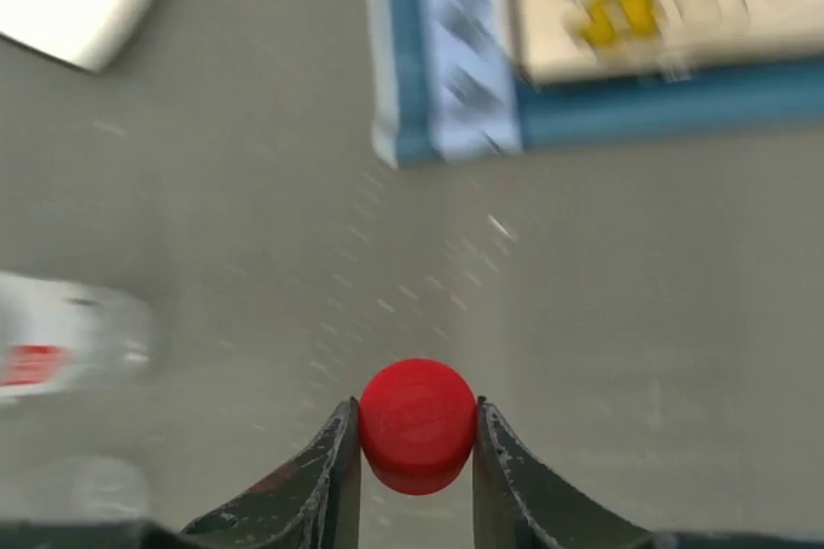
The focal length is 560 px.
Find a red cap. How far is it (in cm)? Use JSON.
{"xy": [416, 403], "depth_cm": 13.6}
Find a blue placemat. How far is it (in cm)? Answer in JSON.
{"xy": [454, 101], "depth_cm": 32.6}
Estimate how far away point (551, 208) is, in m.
0.318
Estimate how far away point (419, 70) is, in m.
0.331
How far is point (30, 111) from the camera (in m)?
0.381
